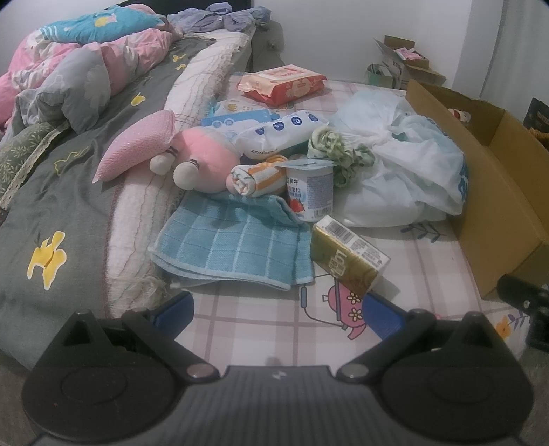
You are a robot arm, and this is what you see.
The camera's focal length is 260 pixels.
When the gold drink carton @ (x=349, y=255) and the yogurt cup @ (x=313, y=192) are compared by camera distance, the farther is the yogurt cup.
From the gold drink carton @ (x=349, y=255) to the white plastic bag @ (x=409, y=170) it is 0.127 m.
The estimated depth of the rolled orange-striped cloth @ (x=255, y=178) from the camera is 0.252 m.
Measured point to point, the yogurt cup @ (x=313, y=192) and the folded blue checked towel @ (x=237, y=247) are 0.096 m apart.
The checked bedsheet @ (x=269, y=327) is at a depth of 0.218 m.
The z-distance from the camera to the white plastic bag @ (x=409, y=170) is 0.253 m.
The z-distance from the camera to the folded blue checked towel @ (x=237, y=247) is 0.255 m.
